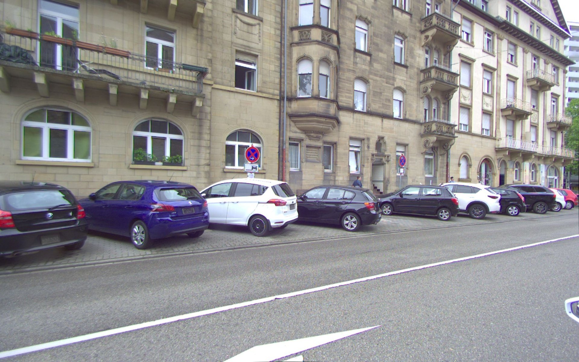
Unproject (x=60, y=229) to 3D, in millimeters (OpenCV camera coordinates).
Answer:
(-4441, 847, 5711)

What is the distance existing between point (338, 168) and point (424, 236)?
8997 millimetres

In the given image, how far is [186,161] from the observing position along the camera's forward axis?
1275 centimetres

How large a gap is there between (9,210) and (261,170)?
34.4 ft

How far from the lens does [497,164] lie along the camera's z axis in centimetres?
2867

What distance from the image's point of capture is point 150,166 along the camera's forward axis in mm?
11975

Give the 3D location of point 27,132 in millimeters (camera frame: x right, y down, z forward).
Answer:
(-9378, -1738, 10550)

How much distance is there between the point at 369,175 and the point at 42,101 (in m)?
17.9

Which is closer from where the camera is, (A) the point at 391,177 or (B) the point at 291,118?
(B) the point at 291,118

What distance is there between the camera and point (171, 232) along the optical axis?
6703 millimetres

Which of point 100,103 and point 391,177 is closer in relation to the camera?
point 100,103

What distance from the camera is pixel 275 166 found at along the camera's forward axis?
1543cm

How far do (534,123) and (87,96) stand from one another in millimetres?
39422

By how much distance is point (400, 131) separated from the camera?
20.5 m

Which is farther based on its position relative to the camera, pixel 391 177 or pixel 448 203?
pixel 391 177

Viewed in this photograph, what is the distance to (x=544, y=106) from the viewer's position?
32907mm

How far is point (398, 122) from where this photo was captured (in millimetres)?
20328

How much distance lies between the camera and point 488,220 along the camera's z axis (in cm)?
1358

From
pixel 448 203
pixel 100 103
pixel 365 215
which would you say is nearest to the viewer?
pixel 365 215

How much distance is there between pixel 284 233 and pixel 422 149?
16.4m

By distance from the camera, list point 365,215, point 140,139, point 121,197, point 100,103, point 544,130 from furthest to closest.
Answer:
point 544,130 > point 140,139 > point 100,103 > point 365,215 > point 121,197

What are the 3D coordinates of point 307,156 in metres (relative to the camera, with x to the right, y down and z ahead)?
(0.91, -1.43, 16.71)

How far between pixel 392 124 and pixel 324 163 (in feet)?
19.5
